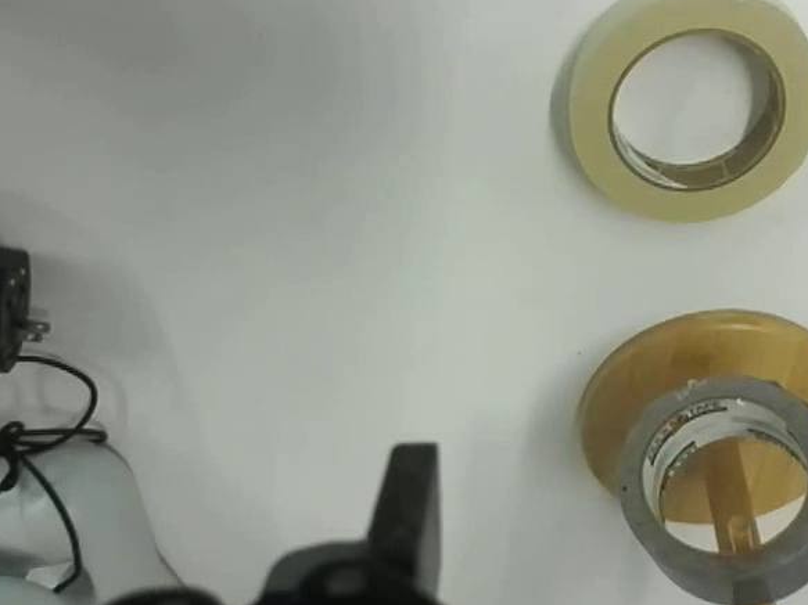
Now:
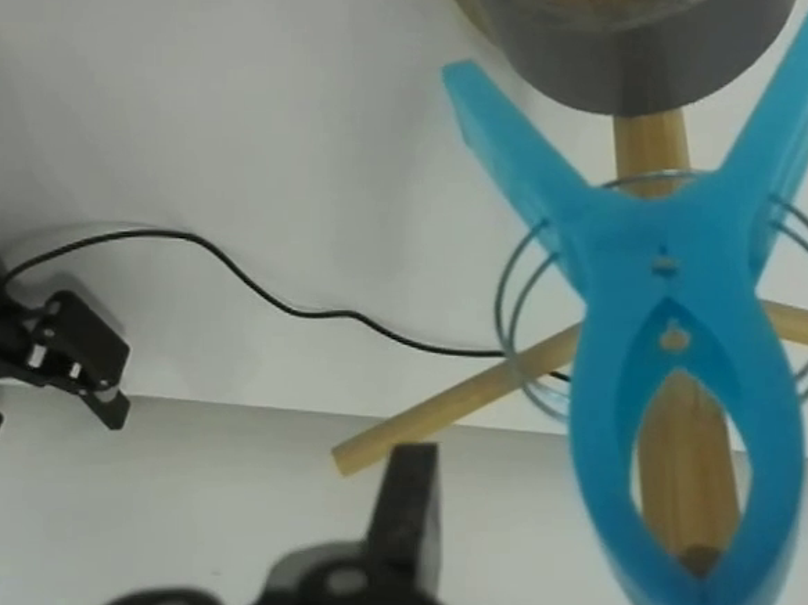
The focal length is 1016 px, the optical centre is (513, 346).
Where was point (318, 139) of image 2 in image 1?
[490, 561]
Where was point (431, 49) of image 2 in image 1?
[577, 503]
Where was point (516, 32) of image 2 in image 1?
[669, 566]
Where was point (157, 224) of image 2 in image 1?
out of view
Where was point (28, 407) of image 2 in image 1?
out of view
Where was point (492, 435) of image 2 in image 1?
out of view
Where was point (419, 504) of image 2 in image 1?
on the gripper
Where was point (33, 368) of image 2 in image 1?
out of view
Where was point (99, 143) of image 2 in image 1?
hidden
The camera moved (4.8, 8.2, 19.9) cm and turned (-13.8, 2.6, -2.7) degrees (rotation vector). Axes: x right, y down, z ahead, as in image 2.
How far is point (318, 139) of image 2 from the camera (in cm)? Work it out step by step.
Same point in image 1: (490, 561)
Lens distortion: small
Without the rotation = (490, 561) rotated by (13.8, -2.6, 2.7) degrees = (440, 311)
Disparity in y = 311 - 139 = 172 px
Pixels from centre = 311 - 346 = -35 px
Depth = (focal length * move down - pixels from centre * move ahead) / disparity = (1016 * 8.2 - (-35) * 19.9) / 172 = (8331.2 - (-696.5)) / 172 = 9027.7 / 172 = 52.5 cm
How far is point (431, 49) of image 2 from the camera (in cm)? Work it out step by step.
Same point in image 1: (577, 503)
Lens distortion: small
Without the rotation = (577, 503) rotated by (13.8, -2.6, 2.7) degrees = (529, 259)
Disparity in y = 259 - 49 = 210 px
Pixels from centre = 259 - 346 = -87 px
Depth = (focal length * move down - pixels from centre * move ahead) / disparity = (1016 * 8.2 - (-87) * 19.9) / 210 = (8331.2 - (-1731.3)) / 210 = 10062.5 / 210 = 47.9 cm
